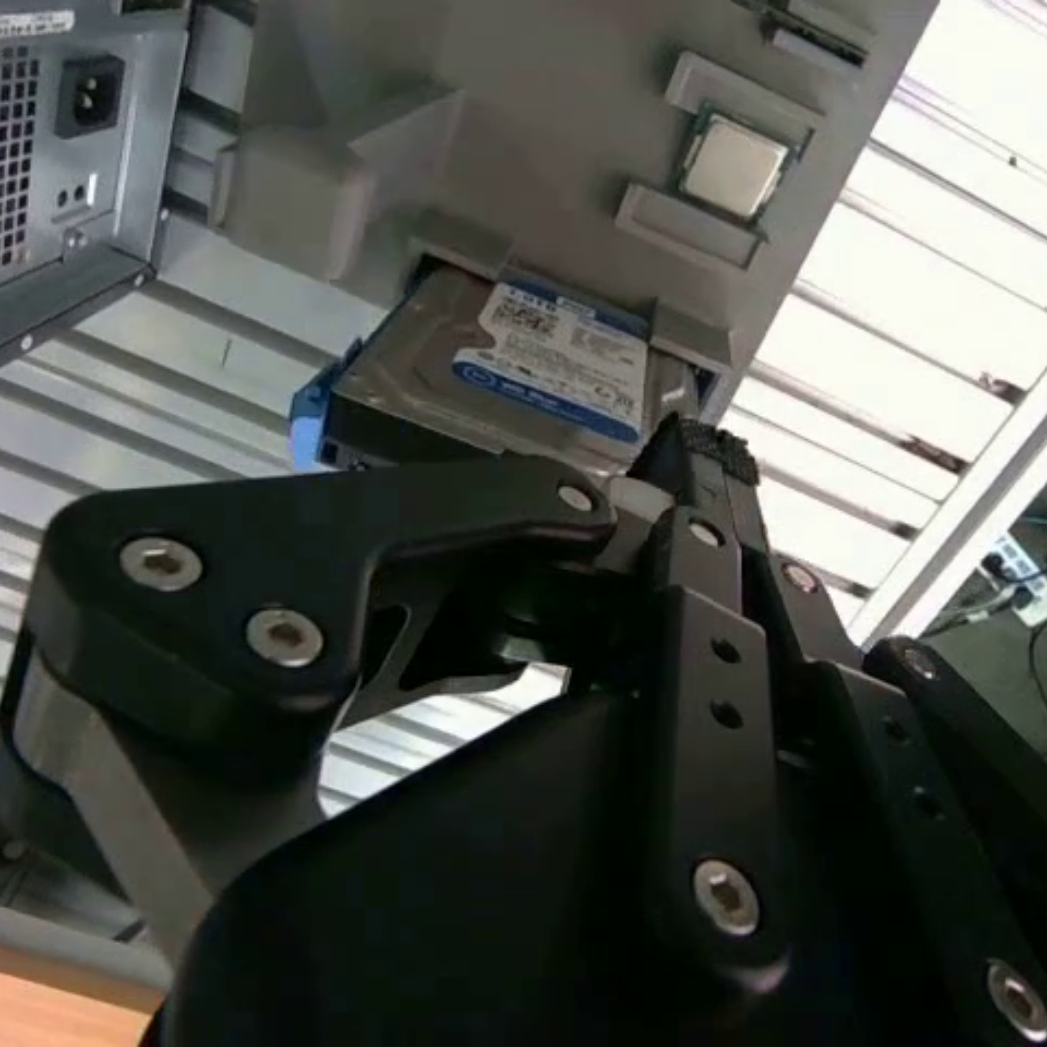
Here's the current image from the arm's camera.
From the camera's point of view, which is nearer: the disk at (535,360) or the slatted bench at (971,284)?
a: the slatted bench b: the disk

b

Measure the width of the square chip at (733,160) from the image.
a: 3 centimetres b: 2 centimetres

a

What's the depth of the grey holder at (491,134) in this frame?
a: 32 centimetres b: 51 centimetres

a

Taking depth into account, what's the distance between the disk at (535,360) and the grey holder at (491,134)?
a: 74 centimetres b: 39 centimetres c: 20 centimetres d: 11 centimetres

d

